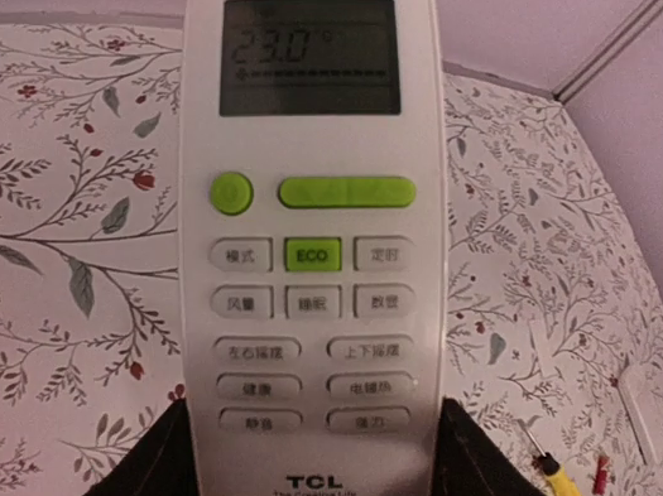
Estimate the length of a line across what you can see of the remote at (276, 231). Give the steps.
Physical span: about 5.2 cm
Edges: (179, 231), (445, 231)
Span in the image = 445 - 179 = 266 px
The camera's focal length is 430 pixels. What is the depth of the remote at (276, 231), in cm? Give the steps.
Depth = focal length * physical span / span in the image = 430 * 5.2 / 266 = 8.4 cm
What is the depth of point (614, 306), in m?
0.455
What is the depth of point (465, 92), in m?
0.539
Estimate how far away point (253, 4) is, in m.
0.082
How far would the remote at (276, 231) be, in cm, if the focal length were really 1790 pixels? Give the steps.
Depth = focal length * physical span / span in the image = 1790 * 5.2 / 266 = 35.0 cm
